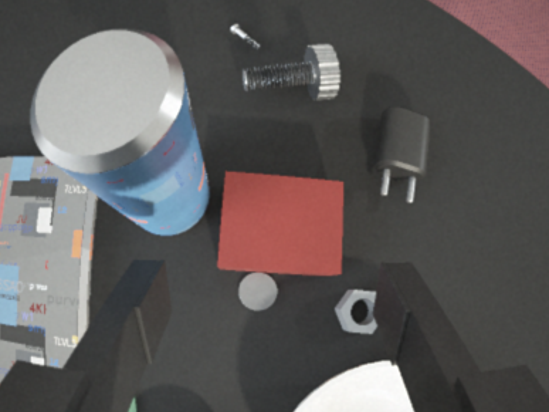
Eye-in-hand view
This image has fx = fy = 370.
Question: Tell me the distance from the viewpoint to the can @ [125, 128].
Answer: I'd estimate 0.099 m.

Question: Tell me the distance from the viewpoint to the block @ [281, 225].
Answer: I'd estimate 0.205 m.

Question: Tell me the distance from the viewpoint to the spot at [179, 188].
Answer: I'd estimate 0.150 m.

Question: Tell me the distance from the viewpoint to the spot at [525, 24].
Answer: I'd estimate 1.505 m.

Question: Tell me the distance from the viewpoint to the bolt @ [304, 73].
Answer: I'd estimate 0.232 m.

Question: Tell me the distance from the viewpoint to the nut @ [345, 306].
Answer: I'd estimate 0.214 m.

